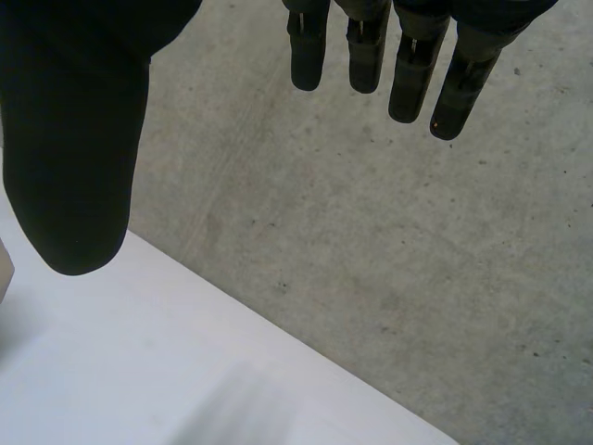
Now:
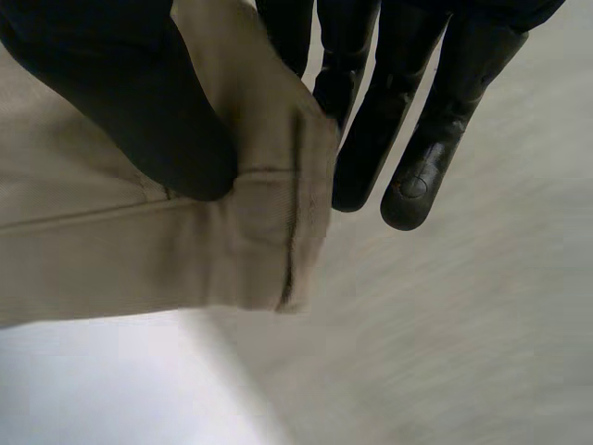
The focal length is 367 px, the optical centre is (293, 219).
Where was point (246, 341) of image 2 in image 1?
[257, 276]
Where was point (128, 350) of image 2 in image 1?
[171, 313]
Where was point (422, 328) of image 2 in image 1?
[386, 214]
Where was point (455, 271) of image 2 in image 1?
[396, 160]
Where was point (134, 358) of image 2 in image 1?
[178, 316]
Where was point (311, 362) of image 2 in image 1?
[312, 271]
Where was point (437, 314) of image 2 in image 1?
[394, 199]
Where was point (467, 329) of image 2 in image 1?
[419, 202]
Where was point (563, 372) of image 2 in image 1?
[497, 206]
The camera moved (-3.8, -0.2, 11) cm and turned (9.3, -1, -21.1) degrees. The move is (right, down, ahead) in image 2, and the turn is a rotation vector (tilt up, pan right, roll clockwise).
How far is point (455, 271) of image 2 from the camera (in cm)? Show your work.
Match in image 1: (396, 160)
Lens distortion: small
Corrected for the turn = (396, 160) rotated by (-9.3, 1, 21.1) degrees = (406, 261)
Disparity in x = 406 - 455 = -49 px
Pixels from centre = 406 - 293 = 113 px
Depth = (focal length · move right - pixels from centre · move ahead) / disparity = (367 · (-3.8) - 113 · 11) / (-49) = (-1394.6 - 1243) / (-49) = -2637.6 / (-49) = 53.8 cm
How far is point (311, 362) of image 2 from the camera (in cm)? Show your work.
Match in image 1: (312, 271)
Lens distortion: small
Corrected for the turn = (312, 271) rotated by (-9.3, 1, 21.1) degrees = (287, 337)
Disparity in y = 337 - 362 = -25 px
Pixels from centre = 337 - 219 = 118 px
Depth = (focal length · move down - pixels from centre · move ahead) / disparity = (367 · (-0.2) - 118 · 11) / (-25) = (-73.4 - 1298) / (-25) = -1371.4 / (-25) = 54.9 cm
